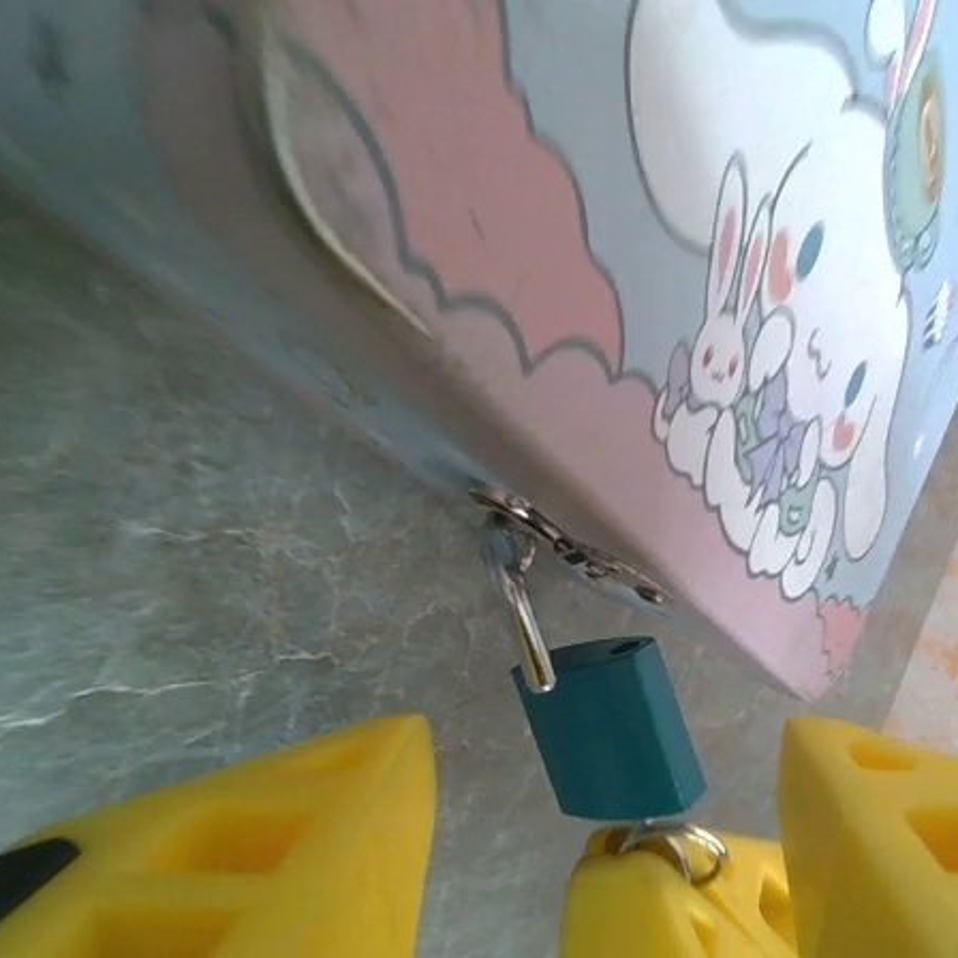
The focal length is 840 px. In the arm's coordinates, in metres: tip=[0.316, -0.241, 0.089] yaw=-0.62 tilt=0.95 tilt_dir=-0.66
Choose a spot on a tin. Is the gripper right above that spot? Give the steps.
Tin: at (349, 189)
Where the gripper would land: (213, 537)
Gap right in the picture ≈ -0.018 m (measured in the arm's xy plane; from this camera angle, the point appears right of the landing spot)
Gap up in the picture ≈ 0.065 m
Picture right, in the arm's axes = (cos(yaw), sin(yaw)) = (cos(-0.62), sin(-0.62)) = (0.814, -0.581)
Picture up, in the arm's axes = (-sin(yaw), cos(yaw)) = (0.581, 0.814)
Move = gap right × picture right + gap up × picture up = -0.018 × (0.814, -0.581) + 0.065 × (0.581, 0.814) = (0.023, 0.063) m
New position = tip + move = (0.316, -0.241) + (0.023, 0.063) = (0.339, -0.178) m
Distance to move = √(0.023² + 0.063²) = 0.067 m
Lined up (within 0.02 m)? 0.067 ≥ 0.02, so no
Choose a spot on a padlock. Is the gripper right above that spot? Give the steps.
Padlock: at (610, 728)
Where the gripper would land: (213, 537)
Gap right in the picture ≈ 0.018 m
Gap up in the picture ≈ -0.018 m
Picture right, in the arm's axes = (cos(yaw), sin(yaw)) = (cos(-0.62), sin(-0.62)) = (0.814, -0.581)
Picture up, in the arm's axes = (-sin(yaw), cos(yaw)) = (0.581, 0.814)
Move = gap right × picture right + gap up × picture up = 0.018 × (0.814, -0.581) + (-0.018) × (0.581, 0.814) = (0.004, -0.025) m
New position = tip + move = (0.316, -0.241) + (0.004, -0.025) = (0.320, -0.266) m
Distance to move = √(0.004² + (-0.025)²) = 0.025 m
Lined up (within 0.02 m)? 0.025 ≥ 0.02, so no
